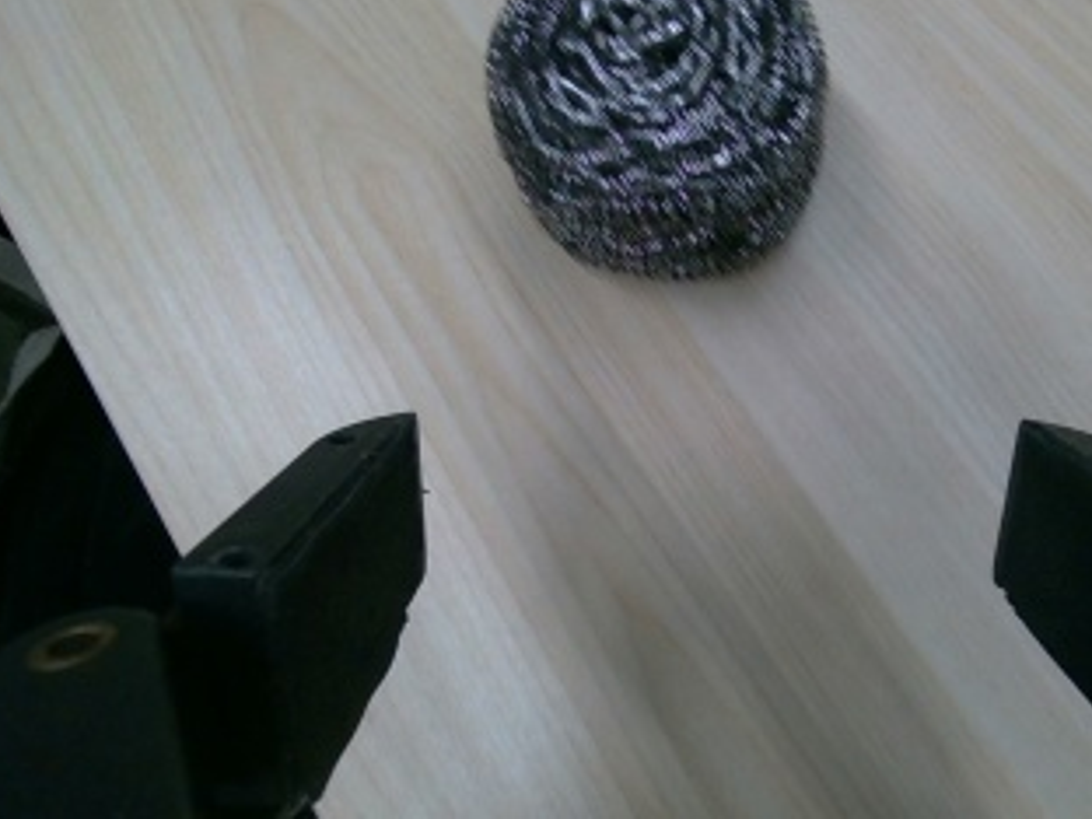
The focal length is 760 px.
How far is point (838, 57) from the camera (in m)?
0.162
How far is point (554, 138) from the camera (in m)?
0.121
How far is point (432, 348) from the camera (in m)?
0.154
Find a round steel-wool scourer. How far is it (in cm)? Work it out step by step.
Location: (656, 75)
Opposite edges: (495, 129), (820, 129)
Apparent size = 820 - 495 = 325 px
Real size ≈ 5.4 cm
Distance = focal length × real size / apparent size = 760 × 5.4 / 325 = 12.6 cm
